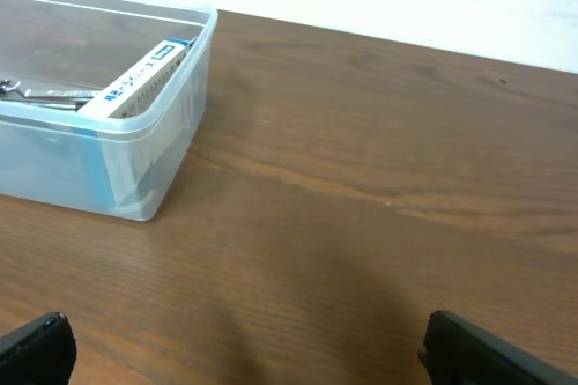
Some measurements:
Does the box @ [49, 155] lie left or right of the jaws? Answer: Left.
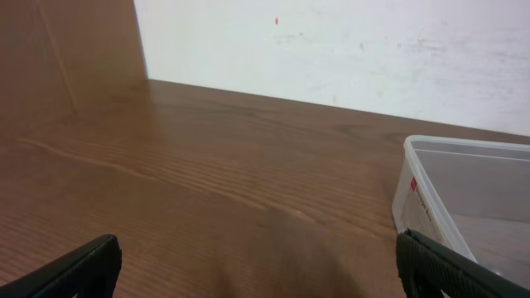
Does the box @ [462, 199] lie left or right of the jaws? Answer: Right.
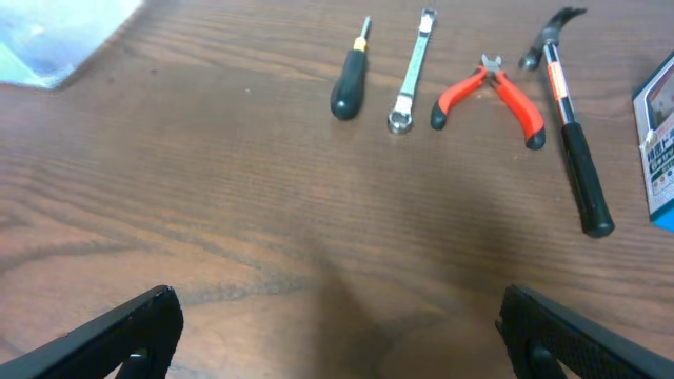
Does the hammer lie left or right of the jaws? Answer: Right.
